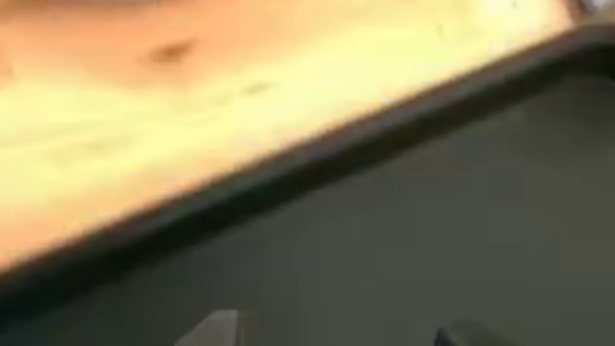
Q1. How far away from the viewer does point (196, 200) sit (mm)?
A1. roughly 309 mm

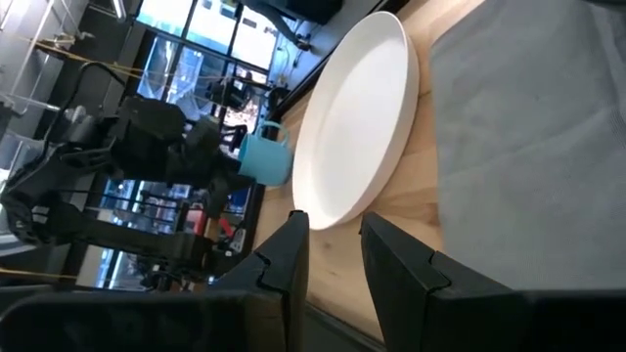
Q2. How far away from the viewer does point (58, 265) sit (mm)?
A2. roughly 3289 mm

